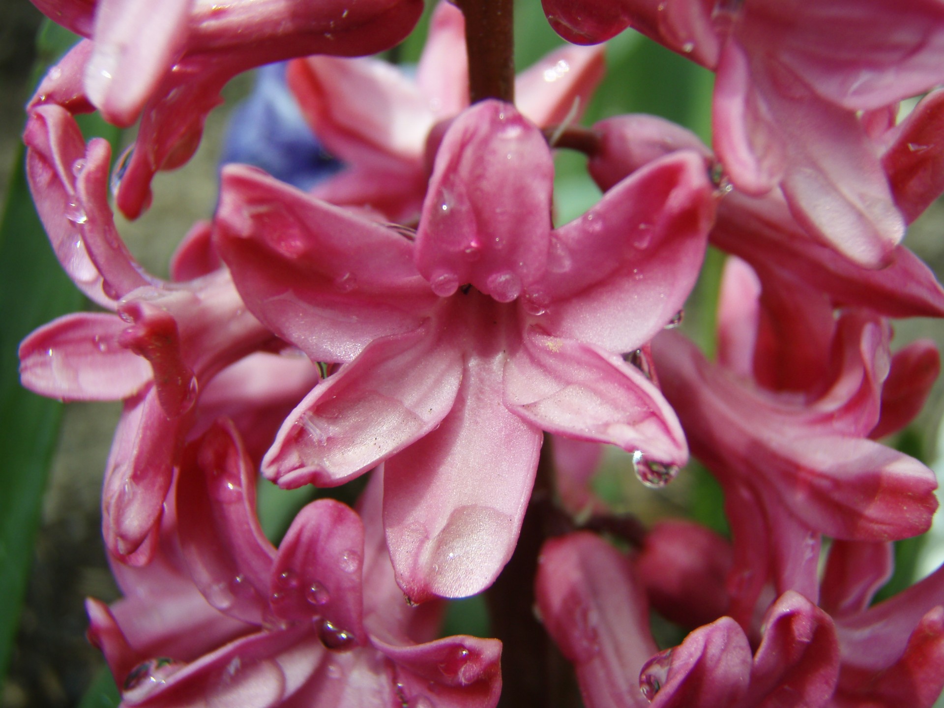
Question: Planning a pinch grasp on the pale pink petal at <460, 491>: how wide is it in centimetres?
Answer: approx. 0.9 centimeters

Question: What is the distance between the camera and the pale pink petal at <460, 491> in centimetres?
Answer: approx. 7.6 centimeters

